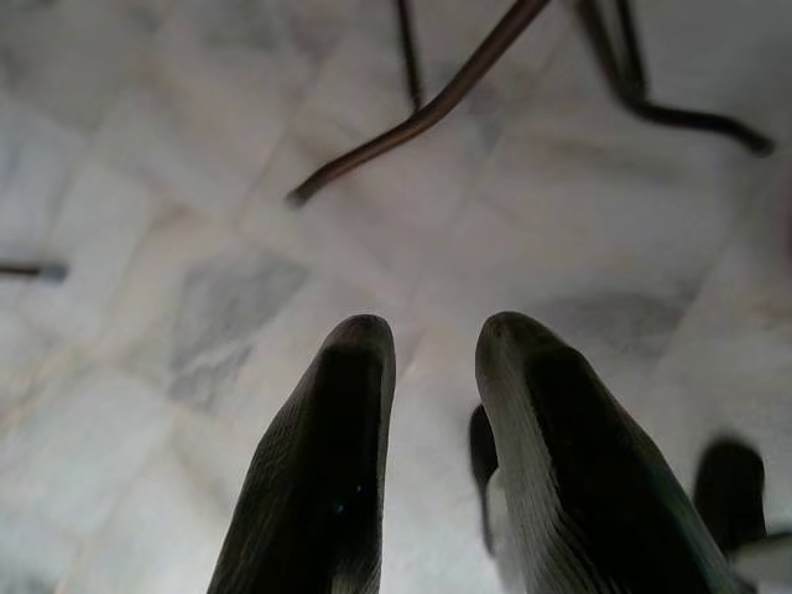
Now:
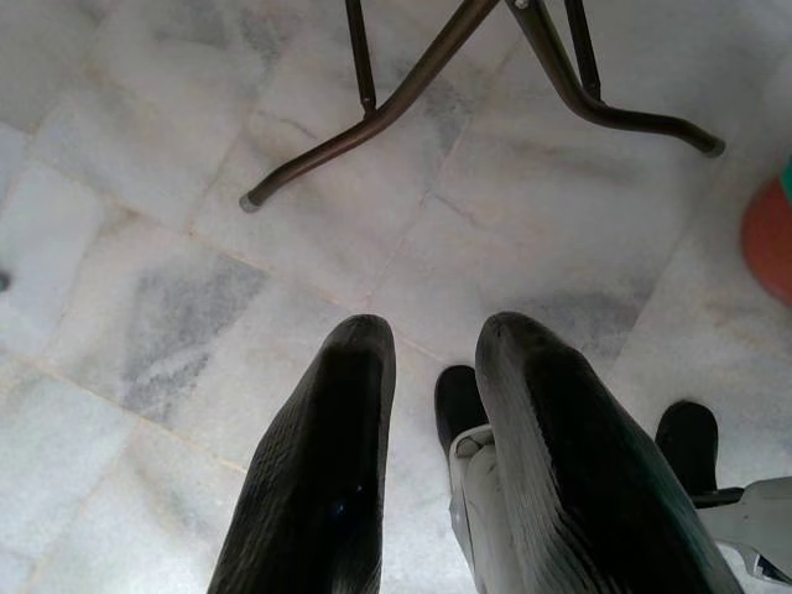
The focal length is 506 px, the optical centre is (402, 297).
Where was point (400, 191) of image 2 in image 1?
[442, 189]
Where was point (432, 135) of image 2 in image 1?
[474, 135]
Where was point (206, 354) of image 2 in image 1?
[248, 346]
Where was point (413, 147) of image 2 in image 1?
[456, 147]
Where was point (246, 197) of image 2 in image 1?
[292, 195]
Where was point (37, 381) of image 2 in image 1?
[89, 369]
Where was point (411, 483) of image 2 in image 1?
[448, 479]
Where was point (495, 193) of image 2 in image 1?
[537, 192]
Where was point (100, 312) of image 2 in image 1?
[149, 304]
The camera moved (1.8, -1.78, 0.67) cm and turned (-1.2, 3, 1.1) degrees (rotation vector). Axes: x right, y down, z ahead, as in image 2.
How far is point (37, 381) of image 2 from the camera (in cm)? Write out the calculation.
Same point in image 1: (89, 369)
Lens distortion: small
Without the rotation = (89, 369) rotated by (1.2, -3, -1.1) degrees = (54, 367)
Parallax in x = 54 - 37 = 17 px
Pixels from centre = 54 - 402 = -348 px
Depth = (focal length · move right - pixels from centre · move ahead) / parallax = (506 · 1.8 - (-348) · 0.67) / 17 = (910.8 - (-233.16)) / 17 = 1143.96 / 17 = 67.3 cm
